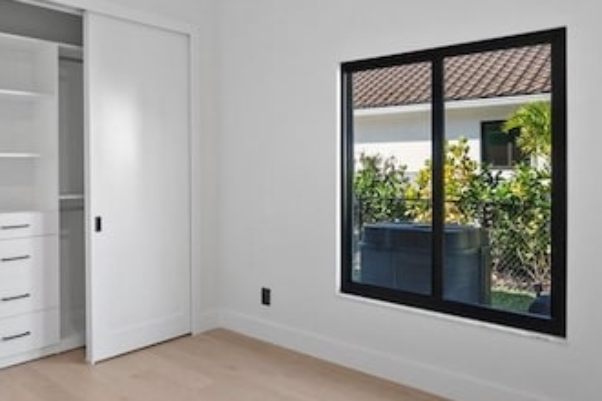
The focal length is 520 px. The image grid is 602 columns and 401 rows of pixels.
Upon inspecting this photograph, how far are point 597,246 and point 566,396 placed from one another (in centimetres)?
73

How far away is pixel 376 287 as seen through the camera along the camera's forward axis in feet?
11.3

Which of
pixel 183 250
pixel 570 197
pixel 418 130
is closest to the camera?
pixel 570 197

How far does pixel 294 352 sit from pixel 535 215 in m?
1.75

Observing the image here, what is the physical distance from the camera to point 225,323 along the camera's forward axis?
164 inches

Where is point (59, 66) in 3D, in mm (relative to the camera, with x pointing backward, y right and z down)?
(-3539, -1773, -983)

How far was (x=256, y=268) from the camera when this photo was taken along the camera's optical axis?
13.0ft

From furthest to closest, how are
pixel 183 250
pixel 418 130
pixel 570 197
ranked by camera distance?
pixel 183 250 > pixel 418 130 > pixel 570 197

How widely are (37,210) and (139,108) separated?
1.00 metres

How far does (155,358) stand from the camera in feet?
11.4

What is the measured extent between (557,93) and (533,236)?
76 cm

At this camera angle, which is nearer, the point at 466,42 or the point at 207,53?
the point at 466,42

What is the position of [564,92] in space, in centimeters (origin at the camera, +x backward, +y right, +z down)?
(-274, 124, -54)

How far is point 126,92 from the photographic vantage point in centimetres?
343

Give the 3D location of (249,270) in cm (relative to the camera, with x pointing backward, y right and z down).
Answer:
(-401, -42, 53)

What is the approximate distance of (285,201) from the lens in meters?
3.76

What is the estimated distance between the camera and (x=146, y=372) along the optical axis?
10.5ft

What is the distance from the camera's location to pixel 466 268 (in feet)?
10.6

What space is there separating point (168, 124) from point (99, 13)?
36.5 inches

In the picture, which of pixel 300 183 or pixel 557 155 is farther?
pixel 300 183

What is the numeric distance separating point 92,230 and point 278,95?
1.60 metres

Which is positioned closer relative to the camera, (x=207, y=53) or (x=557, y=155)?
(x=557, y=155)

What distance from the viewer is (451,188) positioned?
321cm
